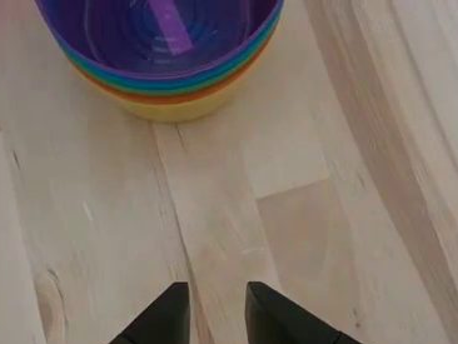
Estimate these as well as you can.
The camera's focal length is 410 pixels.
State whether the purple bowl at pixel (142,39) appears left or right of the gripper.
left
In the wrist-mounted camera's picture, how far above or below the tool's aim does the purple bowl appear (centimeters)? Just the number. Count down as positive.
-7.4
how far ahead of the gripper tips is the purple bowl along its axis
Measure in centimeters. Just the number.
14.5
